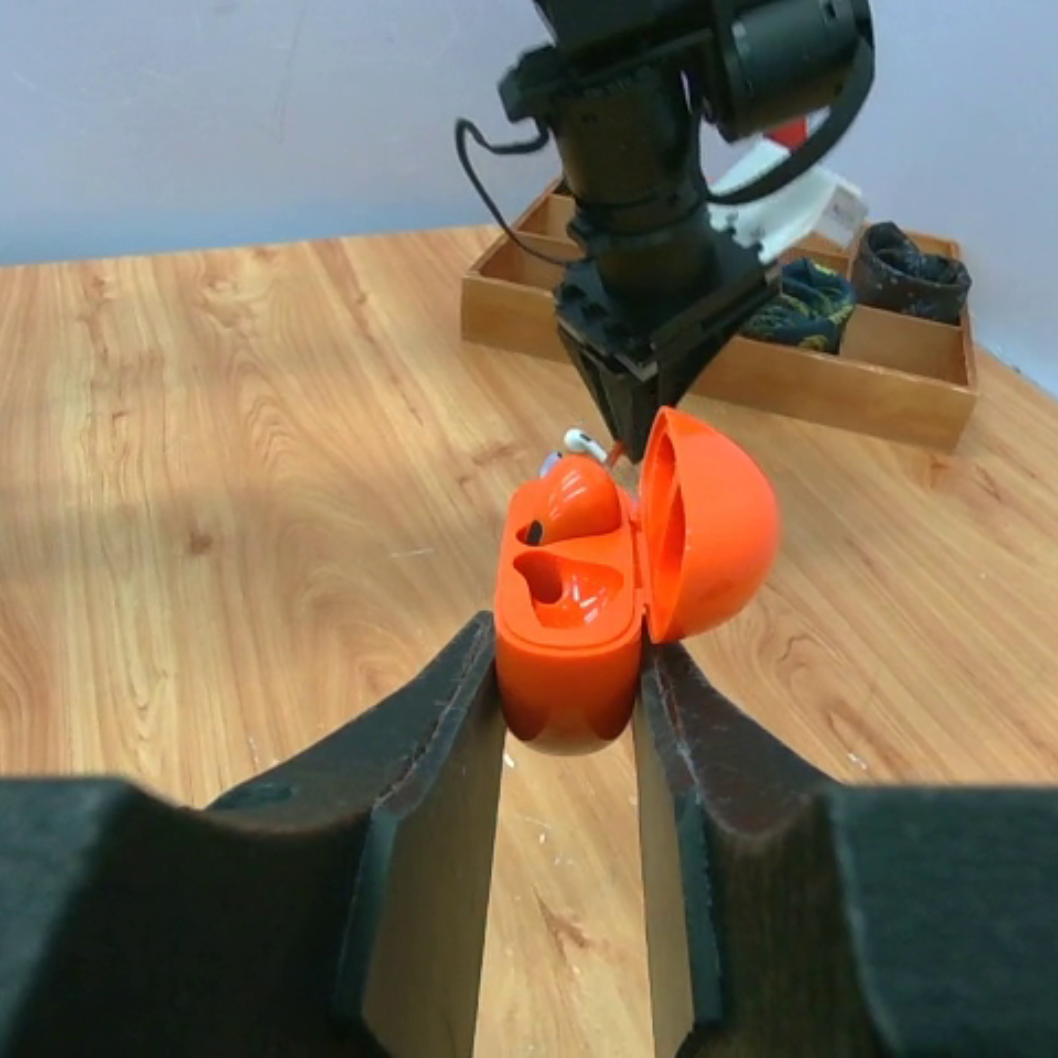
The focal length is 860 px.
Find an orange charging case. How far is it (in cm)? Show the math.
Position in the image: (618, 567)
Edge pixels: (499, 684), (732, 443)
Size in pixels = sqrt((732 - 499)**2 + (684 - 443)**2) = 335 px
Actual size ~ 4.7 cm
Depth = focal length * actual size / size in pixels = 860 * 4.7 / 335 = 12.1 cm
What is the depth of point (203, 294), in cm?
61.2
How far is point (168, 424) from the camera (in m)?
0.495
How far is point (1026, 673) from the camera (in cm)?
42.5
